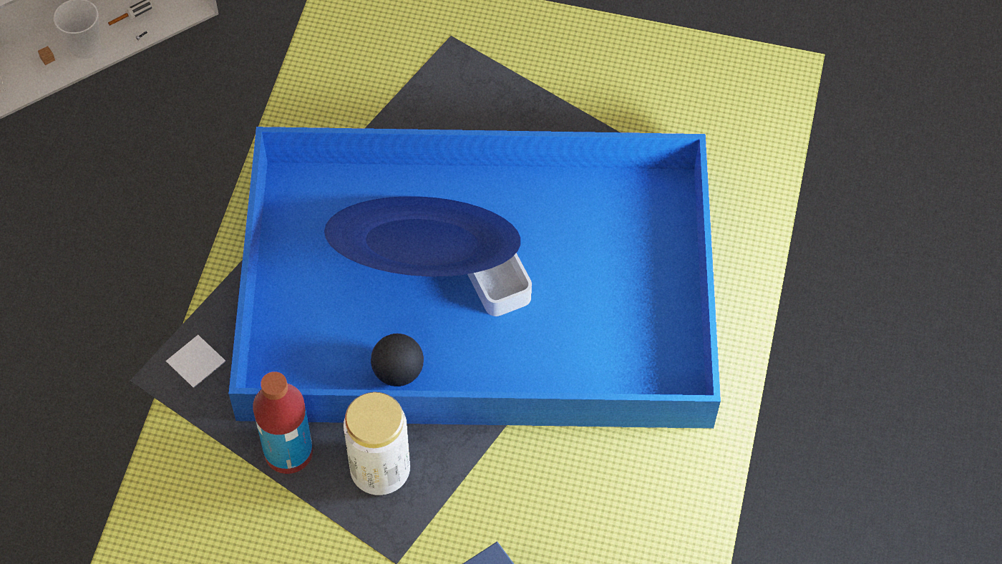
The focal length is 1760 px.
[request] Estimate the distance that separates the ball located at x=397, y=359 and the bottle located at x=283, y=424. I need it in meters.
[reply] I'd say 0.19 m.
[request] Work out how far the ball located at x=397, y=359 is from the camera's viewpoint. I need it in meters.
[reply] Maybe 2.18 m.
[request] How do the bottle located at x=283, y=424 and the surface at x=96, y=323 compare, which is closer to the camera?
[reply] Pretty sure it's the bottle located at x=283, y=424.
[request] Could you work out the distance between the plate located at x=422, y=236 and the jar located at x=377, y=443 (meters)?
[reply] About 0.35 m, straight-line.
[request] Give me the depth of the plate located at x=422, y=236. I need it in meters.
[reply] Maybe 2.29 m.
[request] Roughly how far is the surface at x=671, y=165 from the surface at x=96, y=323 in the actual scene (meters)?
[reply] 1.26 m
[request] The jar located at x=377, y=443 is how far from the camera (meters)?
[reply] About 2.04 m from the camera.
[request] what is distance of the surface at x=201, y=499 to the camera
I need it in meters.
[reply] Roughly 2.16 m from the viewpoint.
